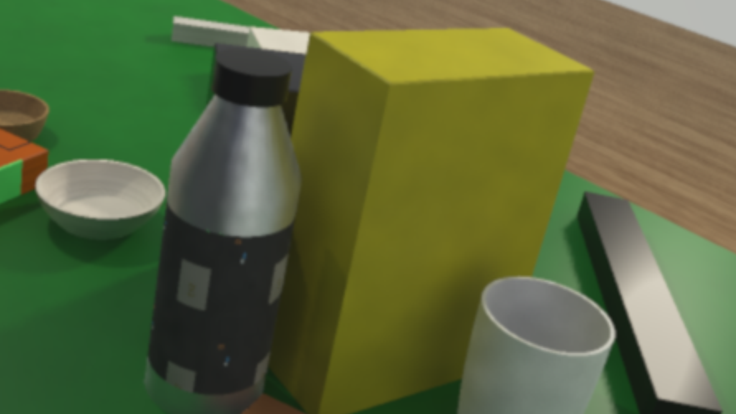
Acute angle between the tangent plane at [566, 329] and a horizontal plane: 88 deg
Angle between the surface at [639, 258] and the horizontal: 0 deg
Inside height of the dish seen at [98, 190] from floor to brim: 1.7 cm
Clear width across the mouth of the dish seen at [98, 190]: 6.7 cm
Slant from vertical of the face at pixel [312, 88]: 0 deg
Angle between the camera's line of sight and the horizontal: 27 deg
